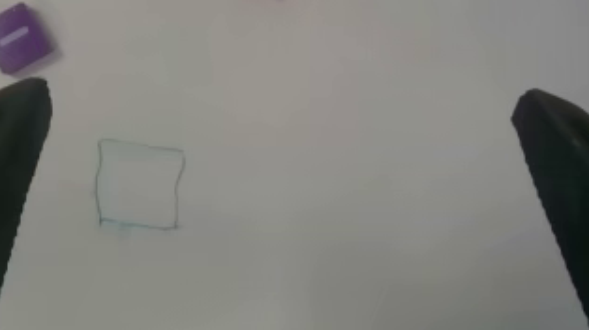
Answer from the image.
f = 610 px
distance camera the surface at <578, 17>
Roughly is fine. Estimated at 40 cm.
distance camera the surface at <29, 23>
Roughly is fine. Estimated at 32 cm.
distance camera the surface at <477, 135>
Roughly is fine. Estimated at 39 cm.
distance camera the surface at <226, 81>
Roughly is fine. Estimated at 36 cm.
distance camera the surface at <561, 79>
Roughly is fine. Estimated at 40 cm.
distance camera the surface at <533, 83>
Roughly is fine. Estimated at 40 cm.
